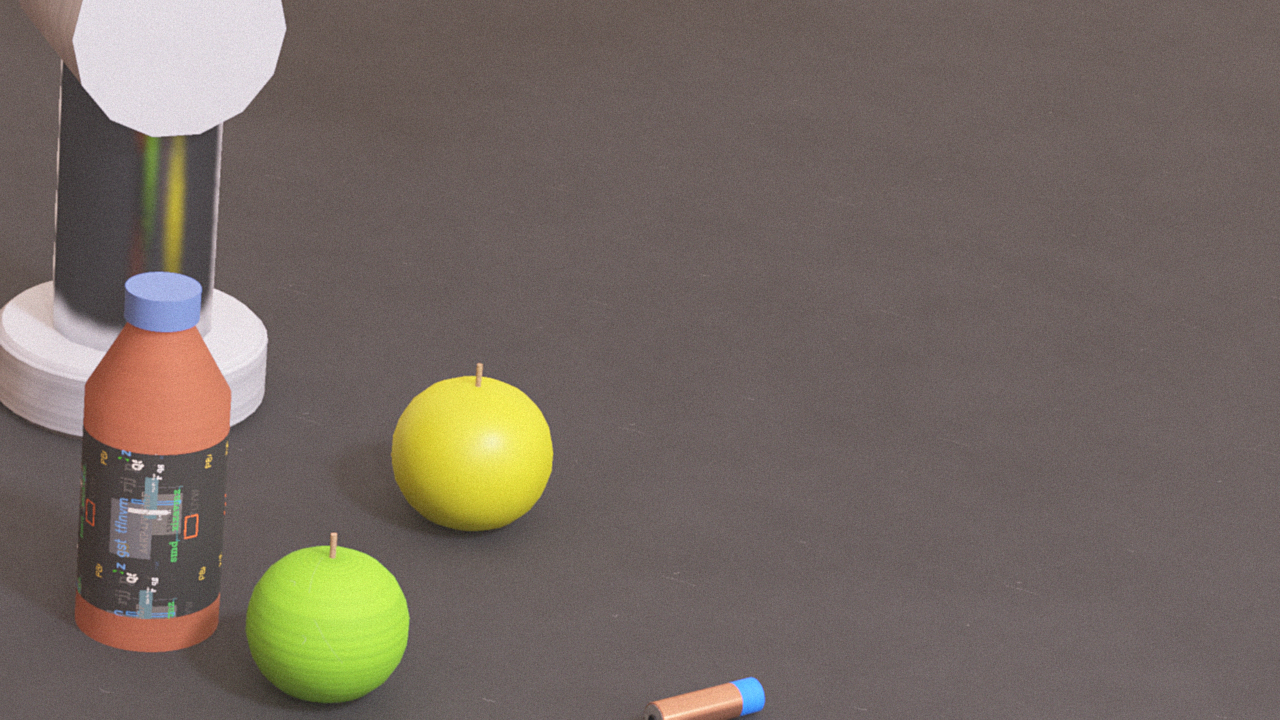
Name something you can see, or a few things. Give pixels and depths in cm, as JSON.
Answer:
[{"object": "battery", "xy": [710, 703], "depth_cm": 158.1}]

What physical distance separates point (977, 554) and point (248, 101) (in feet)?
1.25

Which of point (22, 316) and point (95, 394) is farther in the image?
point (22, 316)

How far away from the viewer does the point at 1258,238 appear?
215.3 centimetres

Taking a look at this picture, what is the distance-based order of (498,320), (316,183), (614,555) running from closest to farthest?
(614,555), (498,320), (316,183)

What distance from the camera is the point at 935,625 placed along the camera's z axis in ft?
5.54

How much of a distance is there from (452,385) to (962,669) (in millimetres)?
254

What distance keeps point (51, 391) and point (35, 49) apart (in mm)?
518

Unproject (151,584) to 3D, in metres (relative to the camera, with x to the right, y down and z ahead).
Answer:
(-0.196, 0.090, 1.588)

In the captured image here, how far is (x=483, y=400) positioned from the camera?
1.70 metres

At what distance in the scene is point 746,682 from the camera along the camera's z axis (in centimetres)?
159.5

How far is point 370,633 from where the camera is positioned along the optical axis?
60.90 inches

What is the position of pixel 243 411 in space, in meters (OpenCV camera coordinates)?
(-0.181, 0.023, 1.802)

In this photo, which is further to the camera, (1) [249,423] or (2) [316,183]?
(2) [316,183]

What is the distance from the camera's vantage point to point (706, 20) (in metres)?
2.40

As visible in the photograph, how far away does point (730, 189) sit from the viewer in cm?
214.5

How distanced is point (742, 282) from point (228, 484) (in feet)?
1.22

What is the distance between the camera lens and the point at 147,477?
1569 millimetres
